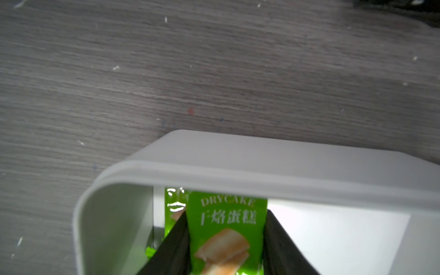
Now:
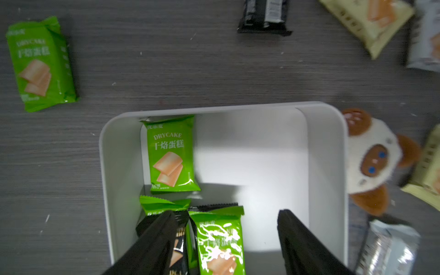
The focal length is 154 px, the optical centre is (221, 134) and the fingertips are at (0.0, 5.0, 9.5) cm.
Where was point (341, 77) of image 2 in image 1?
out of view
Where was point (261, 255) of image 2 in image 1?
out of view
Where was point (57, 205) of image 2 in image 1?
[31, 228]
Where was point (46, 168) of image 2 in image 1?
[14, 179]
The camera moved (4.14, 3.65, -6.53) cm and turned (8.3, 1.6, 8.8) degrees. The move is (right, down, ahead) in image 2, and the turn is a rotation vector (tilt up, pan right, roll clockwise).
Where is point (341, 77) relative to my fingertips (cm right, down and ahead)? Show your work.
In image 1: out of view, so can't triangulate
Estimated depth ≈ 17.1 cm
Right of the camera ≈ 13.3 cm
Down from the camera ≈ -5.9 cm
From the fingertips = (right, down, depth) - fingertips = (13.3, -5.9, 17.1) - (0.0, 5.0, 9.5) = (13.3, -10.9, 7.6) cm
If I closed now, would that point be between the fingertips? no
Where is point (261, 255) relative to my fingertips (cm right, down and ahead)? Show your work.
In image 1: out of view, so can't triangulate
Estimated depth ≈ 17.7 cm
Right of the camera ≈ 4.6 cm
Down from the camera ≈ 13.1 cm
From the fingertips = (right, down, depth) - fingertips = (4.6, 13.1, 17.7) - (0.0, 5.0, 9.5) = (4.6, 8.1, 8.2) cm
If I closed now, would that point be between the fingertips? no
